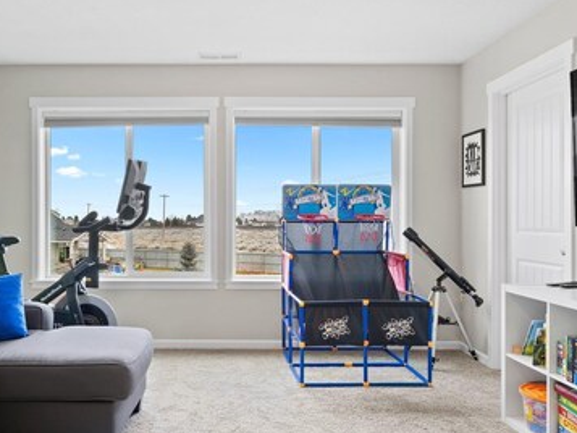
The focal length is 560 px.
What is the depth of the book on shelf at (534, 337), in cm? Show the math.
Edge pixels: (539, 319), (524, 355)
Real span ≈ 20.0 cm
Apparent span = sqrt((539 - 524)^2 + (355 - 319)^2) = 39 px
Depth = focal length * real span / apparent span = 560 * 20.0 / 39 = 287.2 cm
